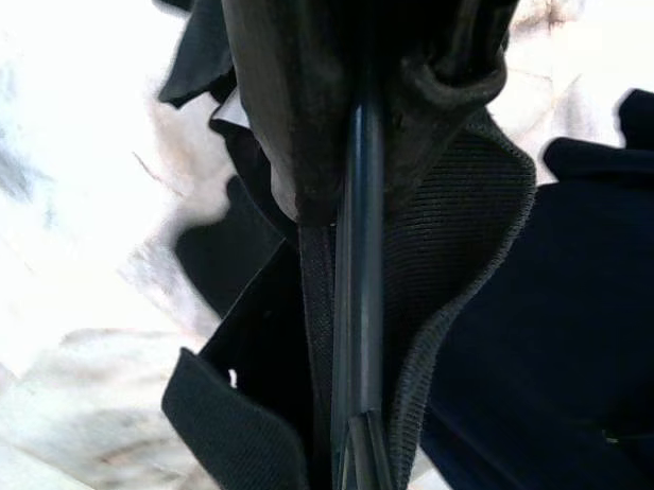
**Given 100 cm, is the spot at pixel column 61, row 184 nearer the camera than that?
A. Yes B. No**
A

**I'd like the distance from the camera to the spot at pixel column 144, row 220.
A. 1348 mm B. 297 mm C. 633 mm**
C

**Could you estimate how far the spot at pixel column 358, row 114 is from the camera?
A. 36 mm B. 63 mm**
B

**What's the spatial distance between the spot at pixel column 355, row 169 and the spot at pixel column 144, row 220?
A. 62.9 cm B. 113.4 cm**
A

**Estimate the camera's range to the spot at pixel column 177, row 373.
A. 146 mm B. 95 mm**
A

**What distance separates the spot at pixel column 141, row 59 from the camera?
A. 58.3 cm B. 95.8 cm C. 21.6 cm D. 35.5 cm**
A

